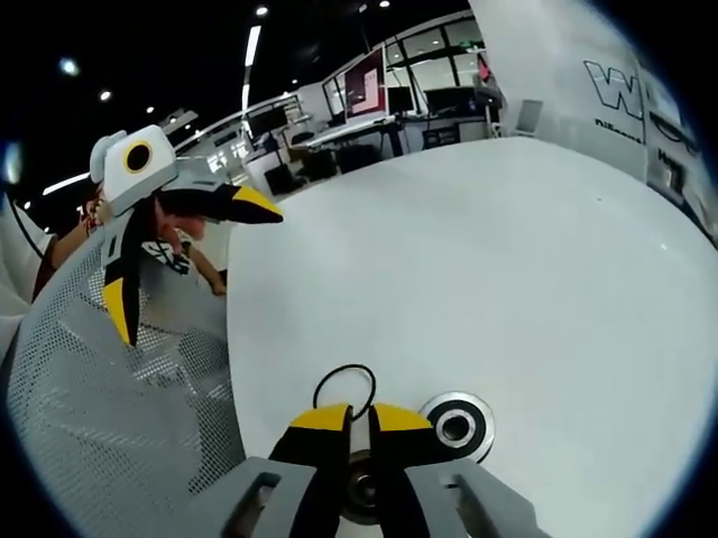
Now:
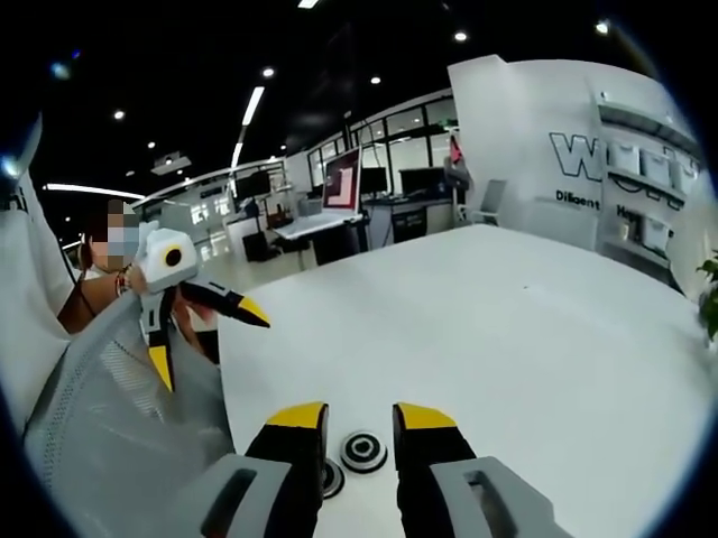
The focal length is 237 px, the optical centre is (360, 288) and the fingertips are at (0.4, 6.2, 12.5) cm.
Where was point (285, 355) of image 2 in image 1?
[311, 269]
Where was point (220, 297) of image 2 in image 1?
[208, 194]
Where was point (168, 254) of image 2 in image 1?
[131, 155]
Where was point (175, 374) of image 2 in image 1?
[143, 316]
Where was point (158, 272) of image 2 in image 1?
[121, 184]
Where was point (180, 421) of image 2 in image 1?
[167, 387]
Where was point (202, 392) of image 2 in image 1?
[200, 337]
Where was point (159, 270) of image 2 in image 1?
[122, 180]
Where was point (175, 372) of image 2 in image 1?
[144, 313]
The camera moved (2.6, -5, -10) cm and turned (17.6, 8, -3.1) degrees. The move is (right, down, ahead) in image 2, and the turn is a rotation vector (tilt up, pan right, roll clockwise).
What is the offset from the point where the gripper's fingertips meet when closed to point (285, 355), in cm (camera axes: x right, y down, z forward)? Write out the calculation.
Match in image 1: (311, 269)
Lens distortion: too large to triangulate
Depth by eye ≈ 33.5 cm
Right of the camera ≈ -11.4 cm
Down from the camera ≈ 10.2 cm
Offset = (right, down, depth) - fingertips = (-11.4, 10.2, 33.5) - (0.4, 6.2, 12.5) = (-11.8, 4.0, 21.0) cm
If I closed now, would that point be between the fingertips? no
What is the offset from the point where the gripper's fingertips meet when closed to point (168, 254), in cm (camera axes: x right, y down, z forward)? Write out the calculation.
Match in image 1: (131, 155)
Lens distortion: too large to triangulate
Depth by eye ≈ 20.3 cm
Right of the camera ≈ -21.9 cm
Down from the camera ≈ -3.8 cm
Offset = (right, down, depth) - fingertips = (-21.9, -3.8, 20.3) - (0.4, 6.2, 12.5) = (-22.3, -10.0, 7.8) cm
If I closed now, would that point be between the fingertips? no
